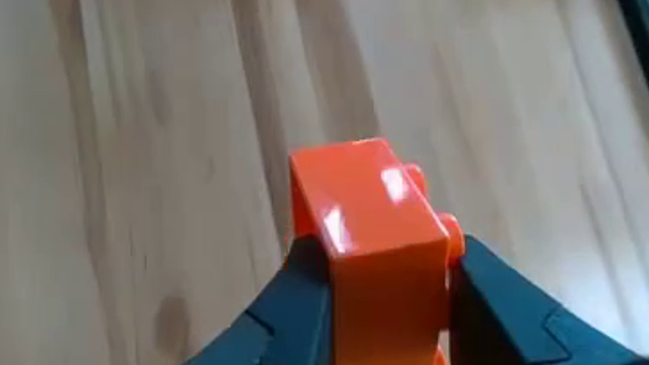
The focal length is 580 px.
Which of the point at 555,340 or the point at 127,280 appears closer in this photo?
the point at 555,340

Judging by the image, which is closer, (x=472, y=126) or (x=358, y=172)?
(x=358, y=172)

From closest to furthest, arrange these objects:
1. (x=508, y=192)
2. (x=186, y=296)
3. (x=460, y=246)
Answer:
(x=460, y=246), (x=186, y=296), (x=508, y=192)

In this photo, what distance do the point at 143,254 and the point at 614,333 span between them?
0.346 meters

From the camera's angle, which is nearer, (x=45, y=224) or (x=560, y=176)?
(x=45, y=224)

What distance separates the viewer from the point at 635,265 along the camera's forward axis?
465 mm

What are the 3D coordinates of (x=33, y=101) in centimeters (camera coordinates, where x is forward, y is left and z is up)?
(28.1, 14.3, 4.0)

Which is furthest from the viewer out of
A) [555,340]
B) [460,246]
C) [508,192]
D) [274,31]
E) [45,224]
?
[508,192]

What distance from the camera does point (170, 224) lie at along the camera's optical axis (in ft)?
0.974

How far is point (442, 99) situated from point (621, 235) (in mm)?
194

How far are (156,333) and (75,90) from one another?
0.421 feet

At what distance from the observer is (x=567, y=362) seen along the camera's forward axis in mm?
63

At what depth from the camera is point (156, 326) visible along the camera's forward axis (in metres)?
0.280

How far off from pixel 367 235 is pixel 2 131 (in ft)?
0.792

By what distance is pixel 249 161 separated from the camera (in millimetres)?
327

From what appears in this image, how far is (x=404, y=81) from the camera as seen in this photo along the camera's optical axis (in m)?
0.400

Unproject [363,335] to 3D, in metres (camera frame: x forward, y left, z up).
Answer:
(0.095, -0.006, -0.025)

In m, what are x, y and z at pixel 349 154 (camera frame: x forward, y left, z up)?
(0.112, -0.005, 0.005)

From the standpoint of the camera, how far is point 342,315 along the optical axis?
0.093 meters

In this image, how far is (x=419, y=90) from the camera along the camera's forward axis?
404 millimetres

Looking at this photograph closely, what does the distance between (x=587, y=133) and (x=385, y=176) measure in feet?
1.415

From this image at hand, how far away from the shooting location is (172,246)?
0.294m

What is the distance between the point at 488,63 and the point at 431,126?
0.089 meters
